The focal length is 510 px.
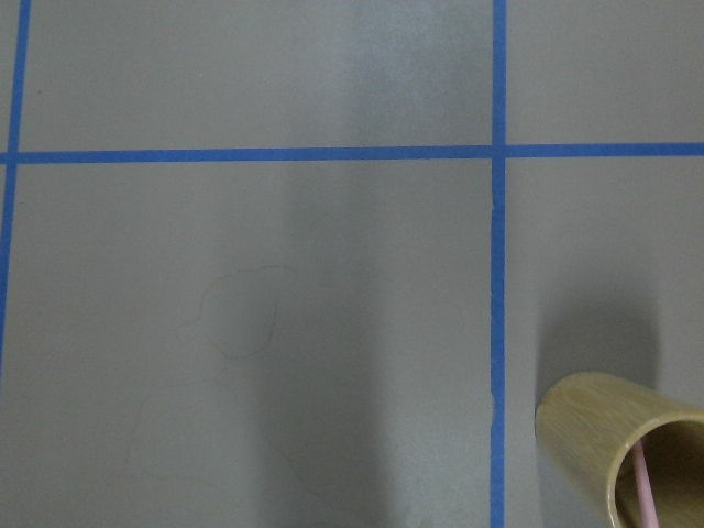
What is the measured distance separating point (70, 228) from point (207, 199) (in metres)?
0.117

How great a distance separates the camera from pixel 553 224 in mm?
376

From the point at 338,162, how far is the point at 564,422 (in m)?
0.241

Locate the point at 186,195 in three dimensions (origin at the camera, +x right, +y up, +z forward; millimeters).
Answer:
(-134, 54, 407)

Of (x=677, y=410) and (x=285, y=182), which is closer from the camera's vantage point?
(x=677, y=410)

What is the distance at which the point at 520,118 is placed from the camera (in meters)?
0.384

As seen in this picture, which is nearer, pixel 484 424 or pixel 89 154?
pixel 484 424

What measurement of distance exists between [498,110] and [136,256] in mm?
306

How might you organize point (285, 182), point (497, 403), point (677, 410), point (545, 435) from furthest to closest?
point (285, 182), point (497, 403), point (545, 435), point (677, 410)

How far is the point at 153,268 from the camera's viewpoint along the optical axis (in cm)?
40.6

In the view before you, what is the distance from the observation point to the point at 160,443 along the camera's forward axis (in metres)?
0.395

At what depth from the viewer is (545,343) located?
371mm

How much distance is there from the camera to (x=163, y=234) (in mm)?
407

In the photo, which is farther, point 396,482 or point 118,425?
point 118,425

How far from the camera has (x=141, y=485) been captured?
1.294 feet

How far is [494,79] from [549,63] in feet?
0.139

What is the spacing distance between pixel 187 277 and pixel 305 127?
151mm

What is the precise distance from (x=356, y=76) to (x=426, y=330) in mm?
205

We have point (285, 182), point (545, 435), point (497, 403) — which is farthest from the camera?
point (285, 182)

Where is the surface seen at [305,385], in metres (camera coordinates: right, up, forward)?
(-0.037, -0.094, 0.387)

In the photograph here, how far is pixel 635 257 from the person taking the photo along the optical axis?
36.9cm

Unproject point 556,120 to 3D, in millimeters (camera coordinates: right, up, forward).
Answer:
(152, 106, 381)

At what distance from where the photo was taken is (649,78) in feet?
1.234
